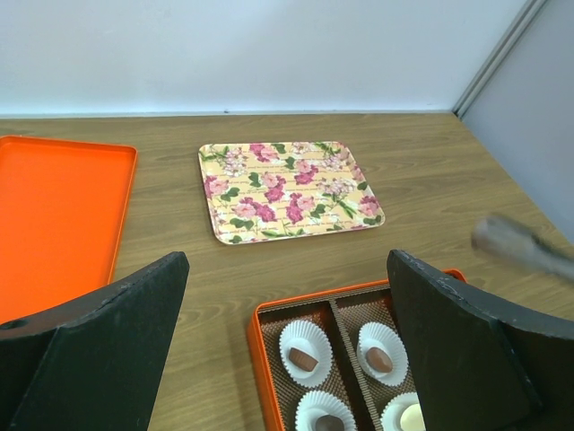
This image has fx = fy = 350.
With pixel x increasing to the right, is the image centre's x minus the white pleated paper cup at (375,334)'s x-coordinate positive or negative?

Negative.

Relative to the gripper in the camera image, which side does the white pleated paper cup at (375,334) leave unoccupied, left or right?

Left.

